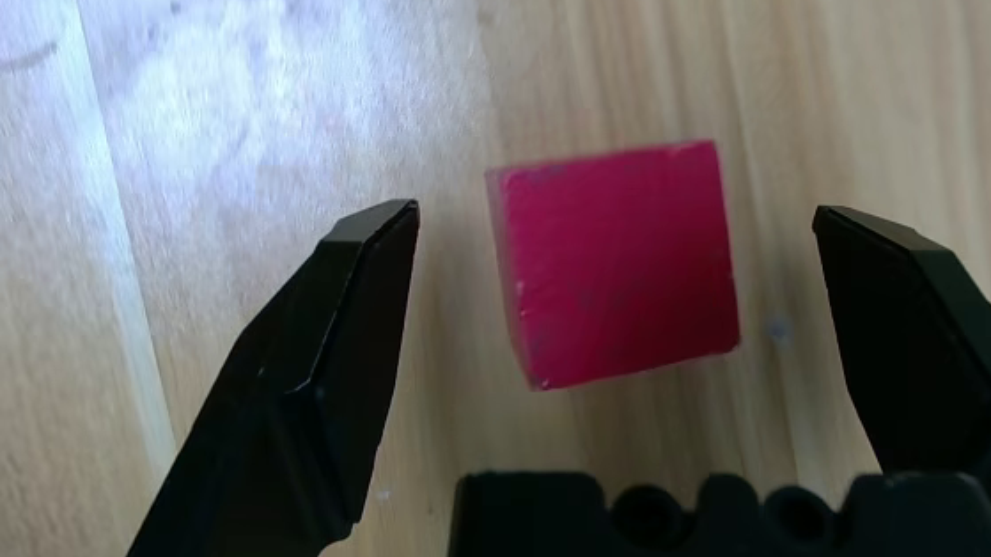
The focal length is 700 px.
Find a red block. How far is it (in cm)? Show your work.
Position in the image: (616, 263)
Edges: (600, 155), (631, 372)
Size in pixels = sqrt((631 - 600)^2 + (372 - 155)^2) = 219 px
True size: about 3.8 cm
Distance = focal length * true size / size in pixels = 700 * 3.8 / 219 = 12.1 cm
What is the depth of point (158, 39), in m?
0.15
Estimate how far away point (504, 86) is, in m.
0.16
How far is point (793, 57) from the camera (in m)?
0.17
